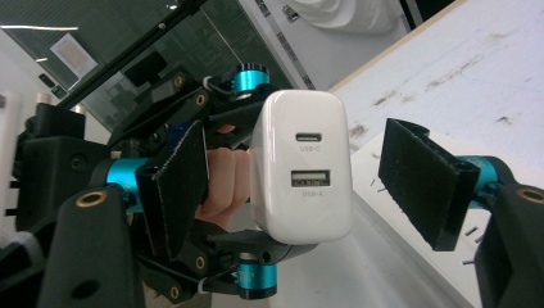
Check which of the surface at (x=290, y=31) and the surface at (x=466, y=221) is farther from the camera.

the surface at (x=290, y=31)

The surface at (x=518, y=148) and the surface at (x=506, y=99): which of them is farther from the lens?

the surface at (x=506, y=99)

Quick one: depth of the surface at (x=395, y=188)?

10.0 centimeters

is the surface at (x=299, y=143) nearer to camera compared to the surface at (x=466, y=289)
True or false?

true

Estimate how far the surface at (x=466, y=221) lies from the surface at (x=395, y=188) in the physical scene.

10.3 centimeters

